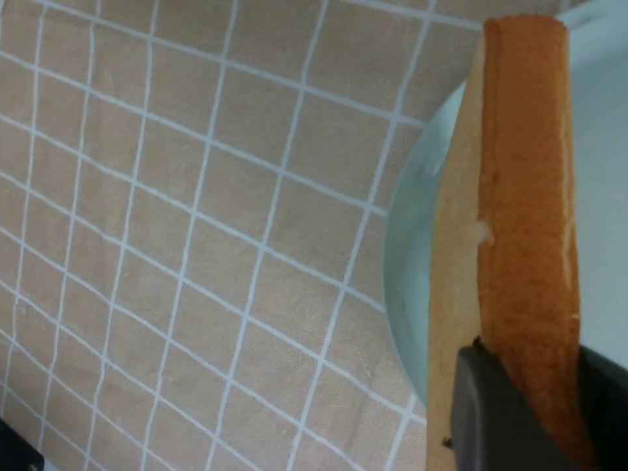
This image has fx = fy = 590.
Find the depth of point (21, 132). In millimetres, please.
393 millimetres

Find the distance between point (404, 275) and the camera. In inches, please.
9.7 inches

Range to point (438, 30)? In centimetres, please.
23.6 centimetres

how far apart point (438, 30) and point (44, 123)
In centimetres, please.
26.5 centimetres

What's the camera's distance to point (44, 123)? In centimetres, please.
37.9 centimetres

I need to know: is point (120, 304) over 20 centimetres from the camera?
yep

